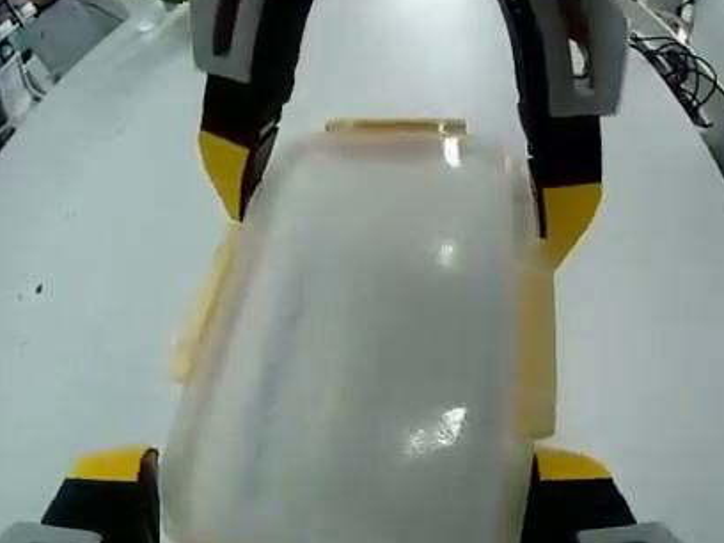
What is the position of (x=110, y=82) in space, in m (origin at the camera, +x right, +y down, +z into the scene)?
(-0.430, -0.328, 0.479)

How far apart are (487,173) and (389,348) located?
0.10 metres

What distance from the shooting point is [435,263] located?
158mm

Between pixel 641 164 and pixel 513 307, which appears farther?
pixel 641 164

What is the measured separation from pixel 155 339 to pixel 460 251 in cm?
18.3

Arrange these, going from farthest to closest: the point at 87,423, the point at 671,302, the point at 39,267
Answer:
the point at 39,267 > the point at 87,423 > the point at 671,302

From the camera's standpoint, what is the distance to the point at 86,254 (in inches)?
10.22

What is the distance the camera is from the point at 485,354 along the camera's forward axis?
13.6cm

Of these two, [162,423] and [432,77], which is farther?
[432,77]

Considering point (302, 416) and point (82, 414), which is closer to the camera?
point (302, 416)

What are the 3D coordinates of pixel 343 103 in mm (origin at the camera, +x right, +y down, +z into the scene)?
(-15, -137, 285)

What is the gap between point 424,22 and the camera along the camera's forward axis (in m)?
0.35

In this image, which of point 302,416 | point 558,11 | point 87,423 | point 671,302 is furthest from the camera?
point 87,423

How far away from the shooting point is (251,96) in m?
0.11

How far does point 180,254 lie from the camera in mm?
235

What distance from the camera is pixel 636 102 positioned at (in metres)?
0.24

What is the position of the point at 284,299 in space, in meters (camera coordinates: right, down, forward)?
(-0.034, 0.012, 0.161)

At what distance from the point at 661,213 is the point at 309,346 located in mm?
232

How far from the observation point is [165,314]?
212mm

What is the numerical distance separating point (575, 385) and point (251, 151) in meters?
0.17

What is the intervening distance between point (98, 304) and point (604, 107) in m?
0.31

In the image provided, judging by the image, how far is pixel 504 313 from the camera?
14.4 centimetres

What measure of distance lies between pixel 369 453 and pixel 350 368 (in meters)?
0.03
